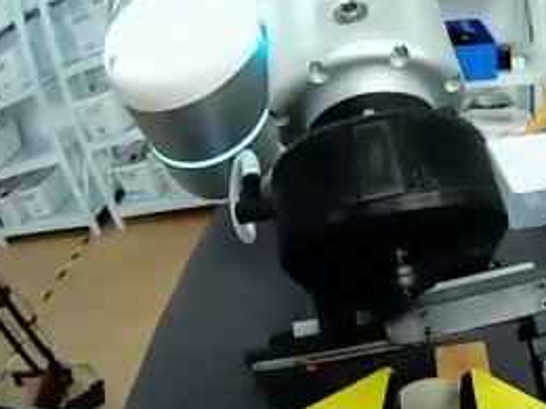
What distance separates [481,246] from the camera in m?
0.11

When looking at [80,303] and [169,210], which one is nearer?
[80,303]

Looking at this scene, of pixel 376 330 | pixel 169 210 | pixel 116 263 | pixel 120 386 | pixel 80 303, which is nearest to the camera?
pixel 376 330

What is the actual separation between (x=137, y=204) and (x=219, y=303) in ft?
6.75

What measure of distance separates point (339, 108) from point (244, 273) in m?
0.42

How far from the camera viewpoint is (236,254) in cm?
60.9

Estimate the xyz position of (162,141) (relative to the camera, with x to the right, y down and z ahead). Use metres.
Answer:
(-0.074, -0.040, 0.284)

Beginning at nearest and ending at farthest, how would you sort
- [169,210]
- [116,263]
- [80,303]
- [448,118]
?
1. [448,118]
2. [80,303]
3. [116,263]
4. [169,210]

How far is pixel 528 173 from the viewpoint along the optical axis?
45.5 cm

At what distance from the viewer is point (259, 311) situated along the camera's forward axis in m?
0.50

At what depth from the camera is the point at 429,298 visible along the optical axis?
0.482ft

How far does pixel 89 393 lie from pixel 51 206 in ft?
5.40

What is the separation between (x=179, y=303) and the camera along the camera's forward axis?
1.824 feet

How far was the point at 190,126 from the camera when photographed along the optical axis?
0.875ft

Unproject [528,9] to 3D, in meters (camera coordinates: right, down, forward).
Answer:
(1.169, -0.991, 1.753)

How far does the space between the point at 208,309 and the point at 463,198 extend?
470 mm

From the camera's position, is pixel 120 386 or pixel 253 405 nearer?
pixel 253 405

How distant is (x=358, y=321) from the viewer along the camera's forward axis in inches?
6.24

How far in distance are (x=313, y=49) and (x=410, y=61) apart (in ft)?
0.13

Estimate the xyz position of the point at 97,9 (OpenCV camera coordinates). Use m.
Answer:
(-0.928, -0.902, 1.902)

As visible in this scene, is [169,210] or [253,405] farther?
[169,210]

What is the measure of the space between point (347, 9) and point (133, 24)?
0.13 meters

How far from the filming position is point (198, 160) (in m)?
0.30
